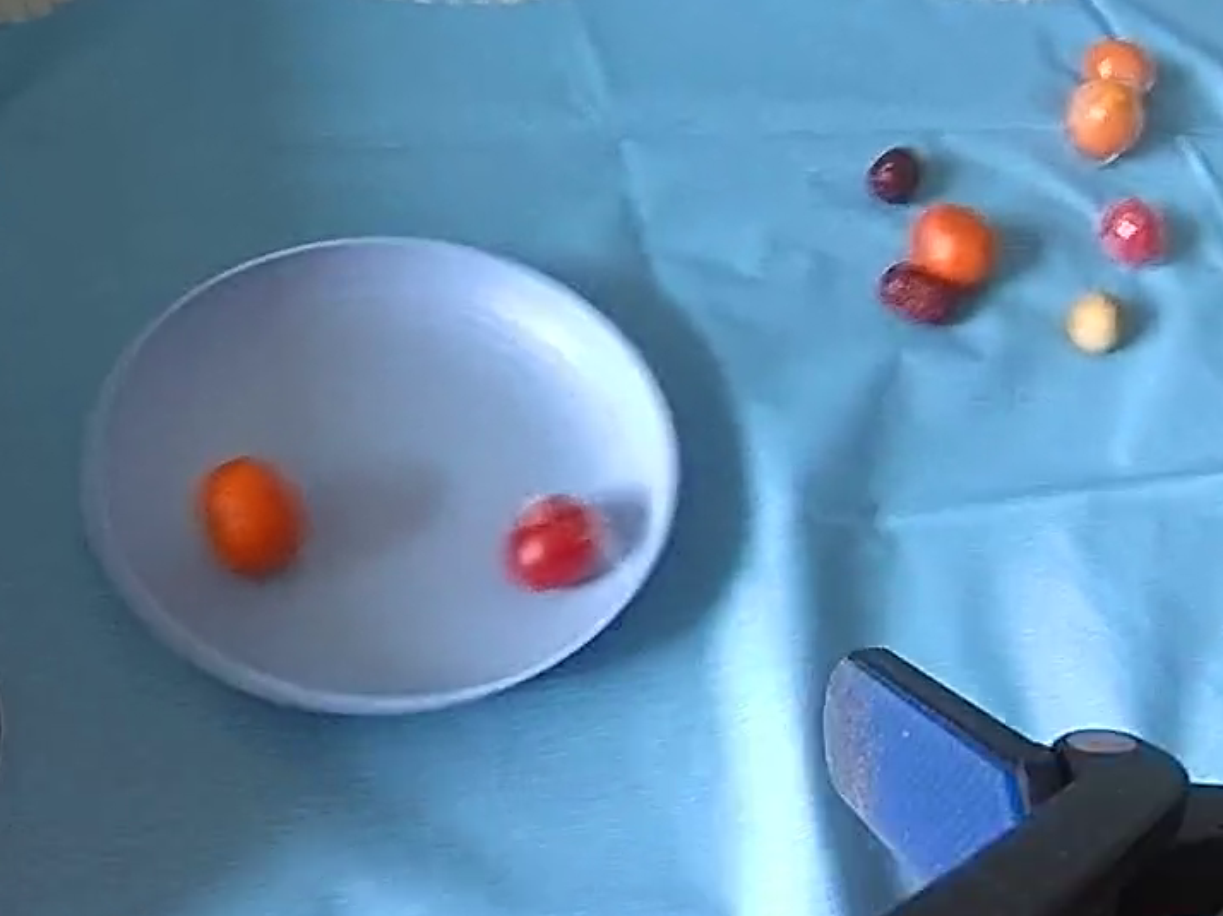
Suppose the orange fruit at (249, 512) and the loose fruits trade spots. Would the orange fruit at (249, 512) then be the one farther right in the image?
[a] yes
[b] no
a
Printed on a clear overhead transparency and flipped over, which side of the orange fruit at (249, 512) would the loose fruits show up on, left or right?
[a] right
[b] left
b
